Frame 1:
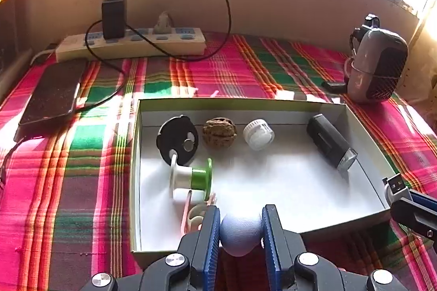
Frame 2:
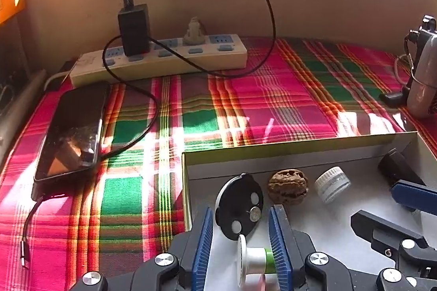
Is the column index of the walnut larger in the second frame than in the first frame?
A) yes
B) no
A
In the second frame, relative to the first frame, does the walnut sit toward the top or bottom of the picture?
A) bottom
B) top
A
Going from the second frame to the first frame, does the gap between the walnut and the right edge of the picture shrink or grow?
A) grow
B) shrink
A
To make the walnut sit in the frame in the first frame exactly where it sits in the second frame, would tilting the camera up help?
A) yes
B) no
A
